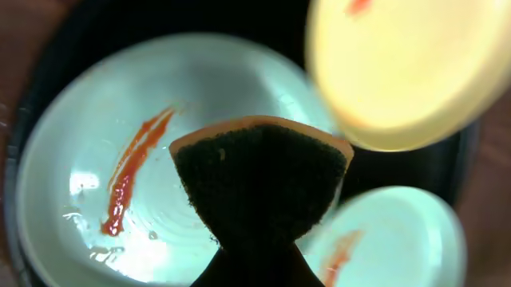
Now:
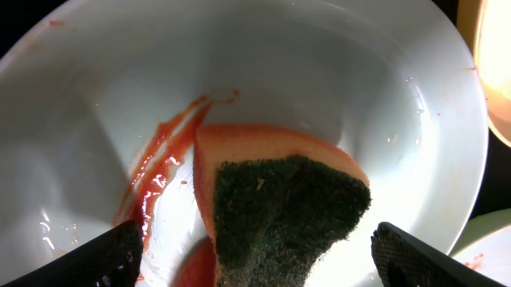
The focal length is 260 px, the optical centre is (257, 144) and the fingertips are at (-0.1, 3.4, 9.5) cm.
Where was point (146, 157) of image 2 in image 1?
[133, 142]
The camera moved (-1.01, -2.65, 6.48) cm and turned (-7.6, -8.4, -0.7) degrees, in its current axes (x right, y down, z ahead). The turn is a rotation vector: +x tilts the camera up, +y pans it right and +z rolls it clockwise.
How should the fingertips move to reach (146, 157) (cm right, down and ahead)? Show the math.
Match in image 1: (133, 142)
Lens distortion: small
Without the rotation = (133, 142) rotated by (7.6, 8.4, 0.7) degrees = (176, 107)
Parallax in y = 107 - 157 = -50 px
Pixels from centre = 107 - 144 = -37 px
Depth = (focal length * move down - pixels from centre * move ahead) / parallax = (260 * (-2.65) - (-37) * 6.48) / (-50) = (-689 - (-239.76)) / (-50) = -449.24 / (-50) = 9.0 cm
Right of the camera = (x - centre x) * depth / focal length = (146 - 257) * 9.0 / 260 = -3.8 cm
Down from the camera = (y - centre y) * depth / focal length = (157 - 144) * 9.0 / 260 = 0.5 cm
Offset = (right, down, depth) - fingertips = (-3.8, 0.5, 9.0) - (-0.1, 3.4, 9.5) = (-3.7, -2.9, -0.5) cm
If I closed now, would that point be between the fingertips? no
